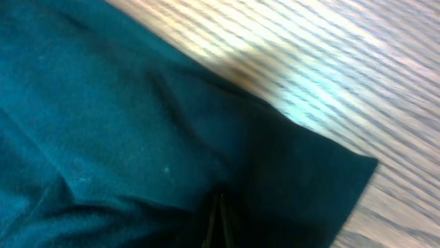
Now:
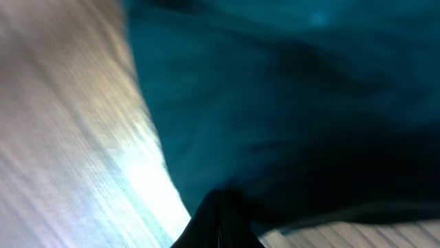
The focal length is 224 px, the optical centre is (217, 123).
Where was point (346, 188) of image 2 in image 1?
out of view
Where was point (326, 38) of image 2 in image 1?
[215, 154]
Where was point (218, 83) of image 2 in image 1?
[109, 227]
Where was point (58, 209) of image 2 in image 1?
out of view
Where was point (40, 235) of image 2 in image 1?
out of view
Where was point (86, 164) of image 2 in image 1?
out of view
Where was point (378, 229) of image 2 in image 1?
out of view
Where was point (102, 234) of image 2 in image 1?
out of view
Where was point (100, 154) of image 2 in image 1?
out of view
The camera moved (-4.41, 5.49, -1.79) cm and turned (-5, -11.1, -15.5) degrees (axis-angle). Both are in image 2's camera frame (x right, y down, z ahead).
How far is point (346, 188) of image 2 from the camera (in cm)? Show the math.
Match in image 1: out of view, so can't triangulate
Estimated depth ≈ 12.5 cm
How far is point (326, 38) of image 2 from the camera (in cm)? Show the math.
Match in image 1: (215, 154)
Lens distortion: small
Without the rotation = (215, 154) rotated by (5, 11.1, 15.5) degrees = (252, 139)
Shift in y = 139 − 38 = 101 px
Pixels from centre = 139 − 123 = 16 px
Depth = (focal length × move down − pixels from centre × move ahead) ÷ shift = (224 × 5.49 − 16 × (-1.79)) ÷ 101 = (1229.76 − (-28.64)) ÷ 101 = 1258.4 ÷ 101 = 12.5 cm
